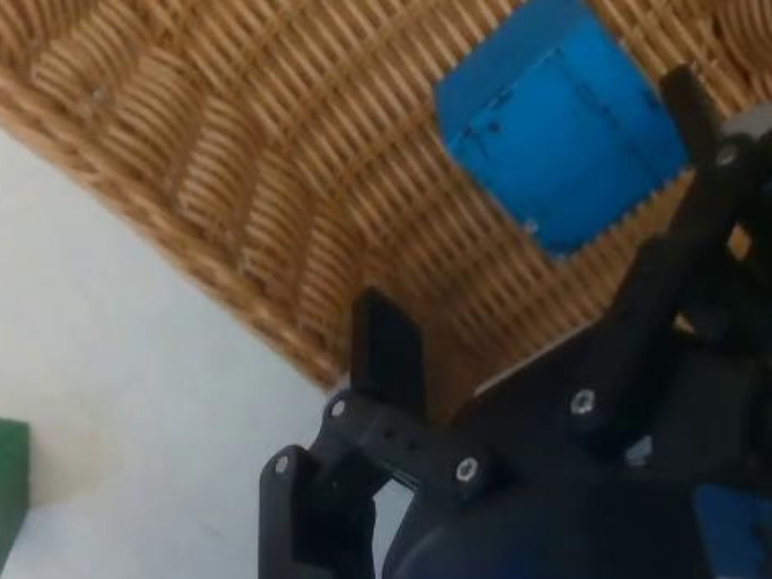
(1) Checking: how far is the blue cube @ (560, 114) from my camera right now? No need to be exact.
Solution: 10 inches
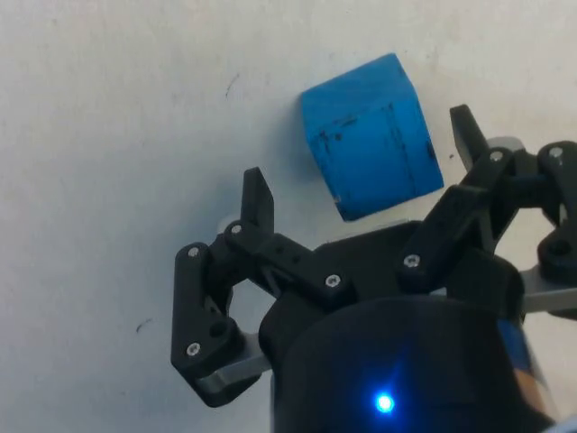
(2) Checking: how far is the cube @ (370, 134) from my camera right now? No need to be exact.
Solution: 9 inches
